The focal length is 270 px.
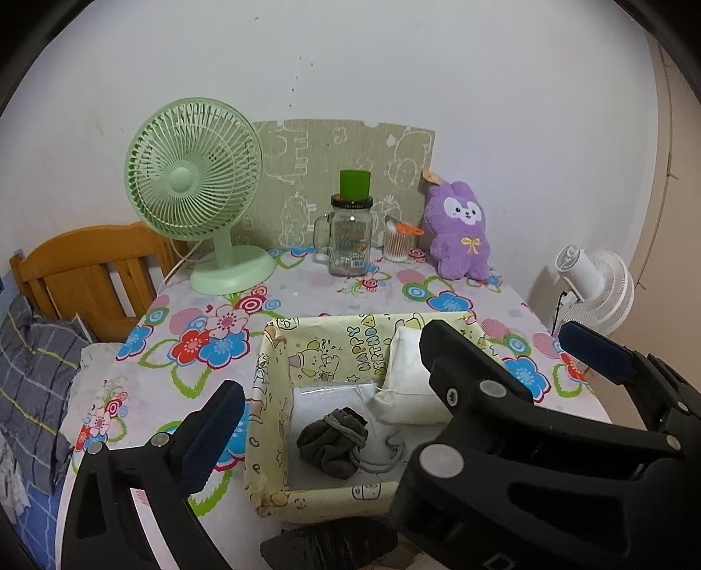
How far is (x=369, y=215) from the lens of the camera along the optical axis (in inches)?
17.14

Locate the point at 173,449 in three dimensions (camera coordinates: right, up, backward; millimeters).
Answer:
(-58, -46, -64)

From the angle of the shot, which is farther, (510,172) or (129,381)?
(510,172)

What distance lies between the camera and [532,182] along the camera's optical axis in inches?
21.38

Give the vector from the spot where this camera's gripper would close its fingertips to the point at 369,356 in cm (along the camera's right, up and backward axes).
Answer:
(1.6, -1.4, -12.6)

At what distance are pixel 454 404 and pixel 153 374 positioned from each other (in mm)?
357

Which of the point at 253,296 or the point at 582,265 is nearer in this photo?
the point at 253,296

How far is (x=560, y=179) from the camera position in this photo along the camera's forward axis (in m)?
0.536

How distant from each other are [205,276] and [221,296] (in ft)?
0.196

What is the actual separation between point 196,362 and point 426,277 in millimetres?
419

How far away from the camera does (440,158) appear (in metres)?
0.507

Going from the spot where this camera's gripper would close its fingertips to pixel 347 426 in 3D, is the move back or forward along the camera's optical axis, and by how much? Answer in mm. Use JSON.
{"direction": "forward", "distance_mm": 75}

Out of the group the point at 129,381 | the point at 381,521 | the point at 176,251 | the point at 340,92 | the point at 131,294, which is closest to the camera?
the point at 381,521

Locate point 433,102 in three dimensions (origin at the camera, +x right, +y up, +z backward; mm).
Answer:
(167, 427, -428)

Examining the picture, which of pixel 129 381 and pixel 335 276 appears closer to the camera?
pixel 129 381

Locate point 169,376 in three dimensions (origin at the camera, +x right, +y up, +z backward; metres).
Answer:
(-0.231, -0.088, -0.274)

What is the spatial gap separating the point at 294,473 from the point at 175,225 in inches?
13.79

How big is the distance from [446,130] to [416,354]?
1.662ft

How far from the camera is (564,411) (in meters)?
0.251

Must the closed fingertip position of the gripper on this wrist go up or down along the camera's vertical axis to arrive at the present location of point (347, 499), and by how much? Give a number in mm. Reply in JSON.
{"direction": "down", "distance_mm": 63}

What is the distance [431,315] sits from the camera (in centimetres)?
24.6

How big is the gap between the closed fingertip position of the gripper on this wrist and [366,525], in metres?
0.111

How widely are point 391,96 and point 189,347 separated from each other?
0.575 m

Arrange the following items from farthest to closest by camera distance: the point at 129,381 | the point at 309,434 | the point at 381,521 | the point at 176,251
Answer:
the point at 176,251, the point at 129,381, the point at 309,434, the point at 381,521

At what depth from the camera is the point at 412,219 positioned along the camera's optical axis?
0.588 m

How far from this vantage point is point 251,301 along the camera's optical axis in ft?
1.362

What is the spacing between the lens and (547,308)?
31.97 inches
